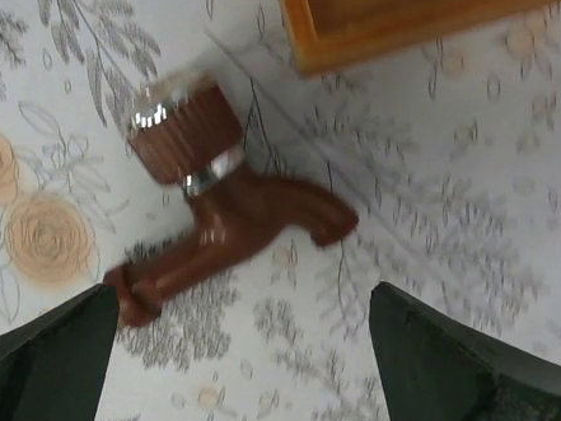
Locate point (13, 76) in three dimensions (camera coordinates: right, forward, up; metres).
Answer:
(-0.107, 0.193, 0.054)

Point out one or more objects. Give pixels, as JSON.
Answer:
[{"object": "dark red-brown water faucet", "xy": [228, 219]}]

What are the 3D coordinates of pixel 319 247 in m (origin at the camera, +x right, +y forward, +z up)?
(0.015, 0.199, -0.015)

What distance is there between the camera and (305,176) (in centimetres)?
19.5

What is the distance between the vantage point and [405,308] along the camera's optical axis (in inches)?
4.66

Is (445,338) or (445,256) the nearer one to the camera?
(445,338)

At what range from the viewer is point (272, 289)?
8.00 inches

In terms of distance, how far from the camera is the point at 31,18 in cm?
18.9

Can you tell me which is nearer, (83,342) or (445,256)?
(83,342)

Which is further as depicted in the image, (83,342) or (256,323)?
(256,323)

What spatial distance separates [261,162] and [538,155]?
102 mm

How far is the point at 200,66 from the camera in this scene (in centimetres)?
19.0

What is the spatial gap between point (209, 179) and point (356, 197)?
61 millimetres

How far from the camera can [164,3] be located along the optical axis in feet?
0.611

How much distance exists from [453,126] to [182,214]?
4.27 inches

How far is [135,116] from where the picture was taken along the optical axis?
0.532 feet

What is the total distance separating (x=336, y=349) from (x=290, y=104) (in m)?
0.100

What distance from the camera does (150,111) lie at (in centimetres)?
15.7
